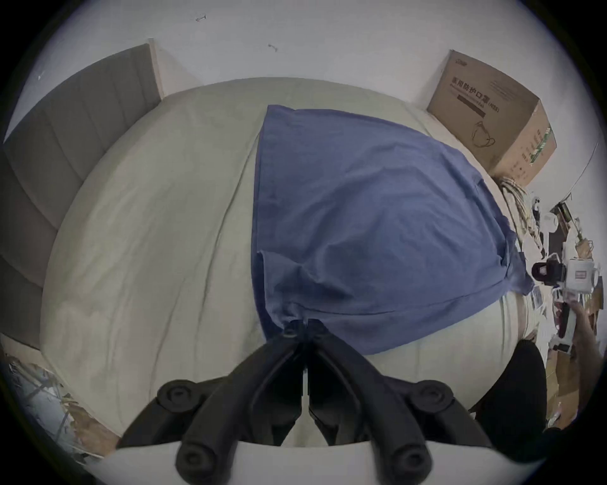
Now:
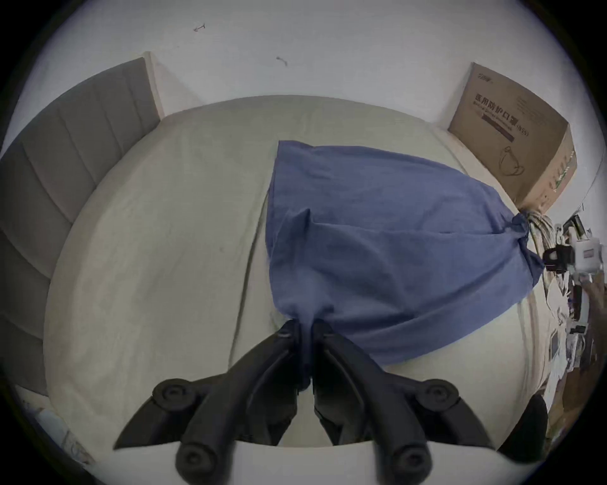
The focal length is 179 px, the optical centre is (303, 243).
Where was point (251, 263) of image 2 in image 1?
[246, 168]
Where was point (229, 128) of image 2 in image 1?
[227, 100]
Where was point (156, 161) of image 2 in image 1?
[165, 125]
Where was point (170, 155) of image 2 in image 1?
[178, 119]
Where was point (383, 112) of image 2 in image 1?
[361, 91]
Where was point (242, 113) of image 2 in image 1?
[237, 90]
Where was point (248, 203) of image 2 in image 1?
[245, 139]
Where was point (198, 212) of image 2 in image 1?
[207, 147]
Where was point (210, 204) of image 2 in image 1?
[216, 142]
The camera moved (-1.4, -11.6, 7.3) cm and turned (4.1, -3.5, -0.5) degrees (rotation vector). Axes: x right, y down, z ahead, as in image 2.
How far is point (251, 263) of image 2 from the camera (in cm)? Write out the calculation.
Same point in image 1: (246, 168)
Lens distortion: too large to triangulate
Depth by eye ≈ 18.3 cm
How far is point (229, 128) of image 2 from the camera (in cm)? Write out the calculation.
Same point in image 1: (227, 100)
Lens distortion: too large to triangulate
Depth by eye ≈ 37.2 cm
